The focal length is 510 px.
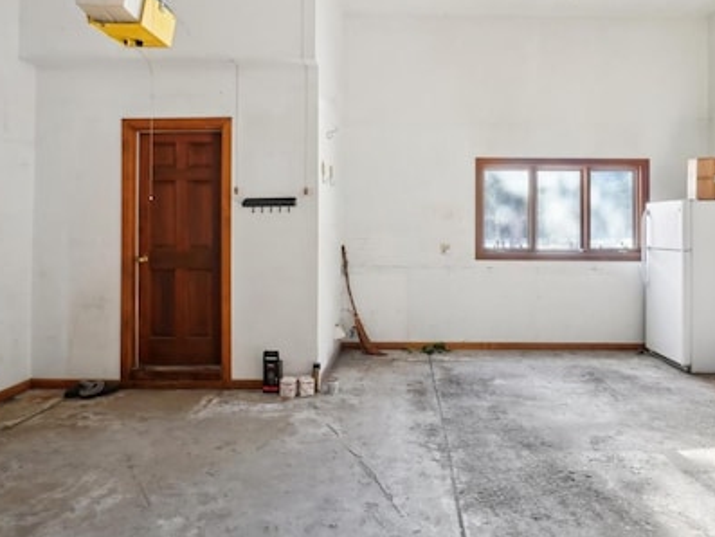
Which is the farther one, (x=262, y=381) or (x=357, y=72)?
(x=357, y=72)

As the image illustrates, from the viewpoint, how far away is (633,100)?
5.42 metres

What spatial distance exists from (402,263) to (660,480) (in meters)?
3.51

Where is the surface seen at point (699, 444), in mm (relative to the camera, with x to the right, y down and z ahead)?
(2132, 1090, 3051)

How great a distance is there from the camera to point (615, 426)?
338 cm

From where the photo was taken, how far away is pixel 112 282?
461 centimetres

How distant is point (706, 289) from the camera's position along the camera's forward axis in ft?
14.7

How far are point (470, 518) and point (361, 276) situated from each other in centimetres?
362

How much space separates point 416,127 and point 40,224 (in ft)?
12.2

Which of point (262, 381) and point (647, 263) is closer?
point (262, 381)

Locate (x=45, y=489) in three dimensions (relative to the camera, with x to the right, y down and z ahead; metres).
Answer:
(-1.57, 1.12, 2.85)

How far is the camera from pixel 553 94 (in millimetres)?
5520

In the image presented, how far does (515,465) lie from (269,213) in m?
2.73

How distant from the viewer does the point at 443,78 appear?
18.4 feet

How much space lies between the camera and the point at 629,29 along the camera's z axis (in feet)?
17.6

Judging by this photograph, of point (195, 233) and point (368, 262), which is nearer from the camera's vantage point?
point (195, 233)

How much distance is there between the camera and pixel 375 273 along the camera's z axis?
578 cm

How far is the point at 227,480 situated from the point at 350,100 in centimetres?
419

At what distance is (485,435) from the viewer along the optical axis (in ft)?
10.9

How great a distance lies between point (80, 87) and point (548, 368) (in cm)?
489

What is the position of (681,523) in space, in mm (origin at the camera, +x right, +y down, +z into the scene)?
(1461, 1144, 2228)
